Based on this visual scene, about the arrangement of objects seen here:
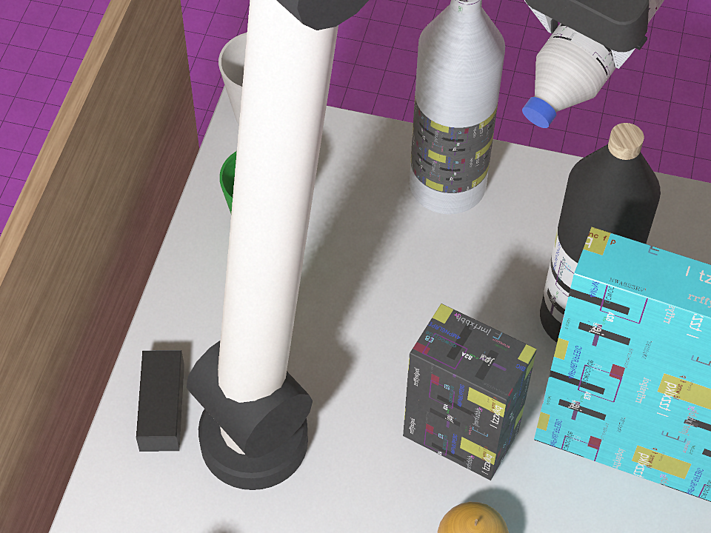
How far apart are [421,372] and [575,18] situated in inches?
13.96

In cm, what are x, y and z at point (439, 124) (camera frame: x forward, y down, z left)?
(155.0, -14.8, -8.8)

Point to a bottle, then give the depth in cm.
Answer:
(455,107), 152.0 cm

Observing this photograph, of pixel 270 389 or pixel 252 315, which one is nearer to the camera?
pixel 252 315

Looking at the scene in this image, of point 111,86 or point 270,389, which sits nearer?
point 270,389

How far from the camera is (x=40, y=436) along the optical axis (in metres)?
1.52

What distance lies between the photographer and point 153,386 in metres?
1.51

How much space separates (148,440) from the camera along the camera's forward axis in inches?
58.56

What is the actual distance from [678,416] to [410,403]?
0.26 metres

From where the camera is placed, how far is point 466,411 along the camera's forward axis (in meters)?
1.41

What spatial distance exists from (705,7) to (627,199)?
1677 millimetres

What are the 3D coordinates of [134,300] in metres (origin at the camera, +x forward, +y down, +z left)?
(1.767, 0.041, 0.262)

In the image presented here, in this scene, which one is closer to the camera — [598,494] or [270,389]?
[270,389]

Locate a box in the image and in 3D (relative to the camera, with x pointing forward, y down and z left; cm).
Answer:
[466,390], at (137.8, 11.5, -10.3)

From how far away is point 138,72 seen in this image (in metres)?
1.59

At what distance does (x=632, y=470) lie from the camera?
1493 mm

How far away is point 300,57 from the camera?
3.435ft

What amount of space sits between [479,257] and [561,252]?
0.605ft

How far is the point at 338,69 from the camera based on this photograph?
2.83m
